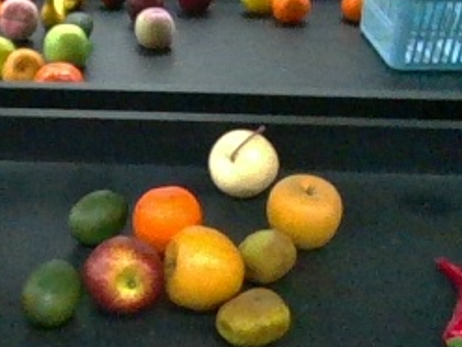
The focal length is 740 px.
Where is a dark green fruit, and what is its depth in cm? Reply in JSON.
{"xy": [54, 286], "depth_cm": 73.5}
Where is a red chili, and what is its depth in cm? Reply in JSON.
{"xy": [459, 334], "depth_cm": 71.5}
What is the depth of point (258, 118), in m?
1.043
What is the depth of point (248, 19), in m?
1.723
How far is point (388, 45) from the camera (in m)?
1.457
